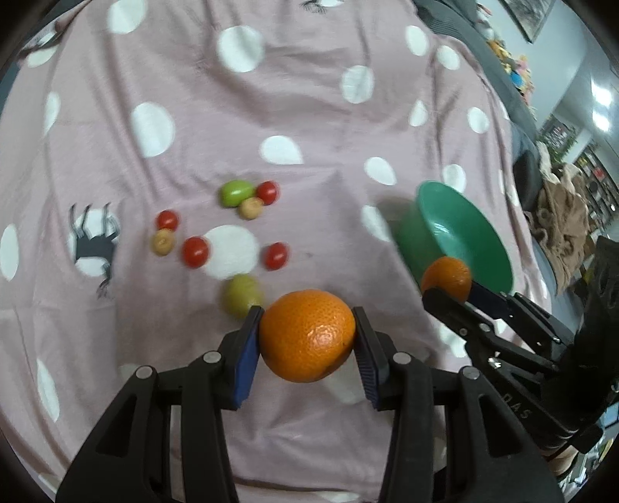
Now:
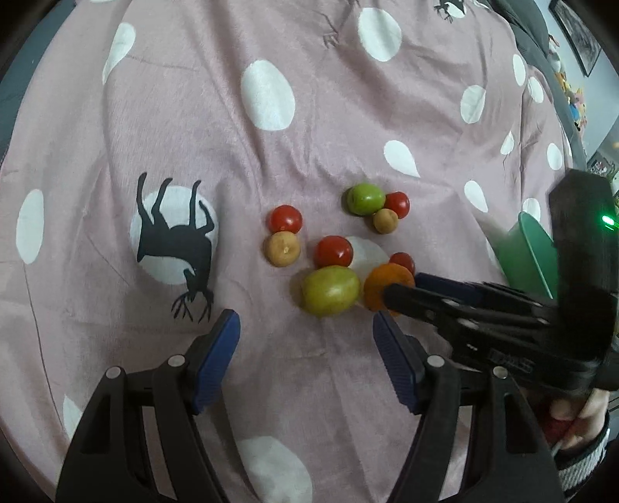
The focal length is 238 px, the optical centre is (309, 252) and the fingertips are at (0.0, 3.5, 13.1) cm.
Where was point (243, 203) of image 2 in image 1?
[133, 214]
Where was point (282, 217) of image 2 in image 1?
[162, 219]
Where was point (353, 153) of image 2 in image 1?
[222, 158]
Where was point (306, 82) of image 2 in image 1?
[183, 108]
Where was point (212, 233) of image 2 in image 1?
[117, 238]
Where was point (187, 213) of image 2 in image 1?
[101, 227]
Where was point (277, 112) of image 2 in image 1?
[156, 140]
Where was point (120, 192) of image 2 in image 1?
[61, 219]
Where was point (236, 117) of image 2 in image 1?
[131, 151]
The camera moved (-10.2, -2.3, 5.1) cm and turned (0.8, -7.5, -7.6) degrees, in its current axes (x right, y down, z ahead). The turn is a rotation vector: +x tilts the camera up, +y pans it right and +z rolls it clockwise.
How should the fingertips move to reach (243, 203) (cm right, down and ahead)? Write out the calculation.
Same point in image 1: (133, 214)
Lens distortion: too large to triangulate
Depth ≈ 16.4 cm
Right of the camera ≈ -4.8 cm
Down from the camera ≈ -3.6 cm
Offset = (right, down, depth) - fingertips = (-4.8, -3.6, 16.4) - (0.0, 3.5, 13.1) = (-4.8, -7.1, 3.3) cm
Between the fingers? no
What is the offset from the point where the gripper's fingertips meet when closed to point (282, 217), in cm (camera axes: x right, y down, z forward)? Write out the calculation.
Same point in image 1: (162, 219)
Lens distortion: too large to triangulate
Depth ≈ 18.8 cm
Right of the camera = (x - centre x) · depth / focal length = (282 - 309) · 18.8 / 238 = -2.1 cm
Down from the camera = (y - centre y) · depth / focal length = (217 - 252) · 18.8 / 238 = -2.8 cm
Offset = (right, down, depth) - fingertips = (-2.1, -2.8, 18.8) - (0.0, 3.5, 13.1) = (-2.1, -6.3, 5.7) cm
Between the fingers? no
